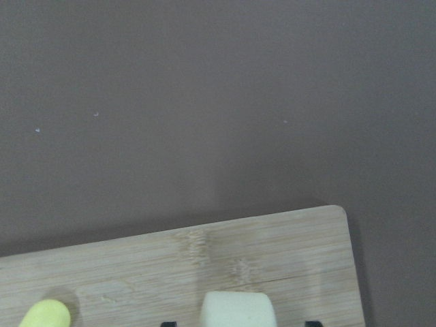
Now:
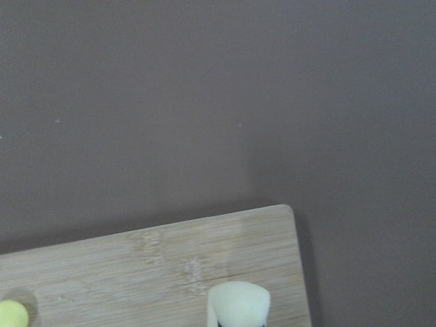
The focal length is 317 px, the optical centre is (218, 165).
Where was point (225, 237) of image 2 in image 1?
[274, 238]
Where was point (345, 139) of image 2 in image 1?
[400, 136]
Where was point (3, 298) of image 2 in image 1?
[43, 296]
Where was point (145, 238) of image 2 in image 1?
[190, 238]
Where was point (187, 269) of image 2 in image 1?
[234, 271]
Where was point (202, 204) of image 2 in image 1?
[248, 203]
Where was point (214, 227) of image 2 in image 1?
[264, 228]
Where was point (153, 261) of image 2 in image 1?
[199, 261]
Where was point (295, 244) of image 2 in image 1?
[349, 248]
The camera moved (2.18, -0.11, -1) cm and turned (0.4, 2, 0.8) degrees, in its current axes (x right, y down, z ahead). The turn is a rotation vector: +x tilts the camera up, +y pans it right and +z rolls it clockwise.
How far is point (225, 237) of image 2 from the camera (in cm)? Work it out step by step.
Match in image 1: (274, 238)
Lens distortion: small
Corrected for the turn = (274, 238) rotated by (-0.4, -2, -0.8) degrees = (264, 239)
Disparity in x = 264 - 225 = 39 px
Pixels from centre = 264 - 218 = 46 px
Depth = (focal length * move right - pixels from centre * move ahead) / disparity = (317 * 2.18 - 46 * (-1)) / 39 = (691.06 - (-46)) / 39 = 737.06 / 39 = 18.9 cm
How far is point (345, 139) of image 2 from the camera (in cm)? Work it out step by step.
Match in image 1: (400, 136)
Lens distortion: small
Corrected for the turn = (400, 136) rotated by (-0.4, -2, -0.8) degrees = (385, 136)
Disparity in x = 385 - 345 = 40 px
Pixels from centre = 385 - 218 = 167 px
Depth = (focal length * move right - pixels from centre * move ahead) / disparity = (317 * 2.18 - 167 * (-1)) / 40 = (691.06 - (-167)) / 40 = 858.06 / 40 = 21.5 cm
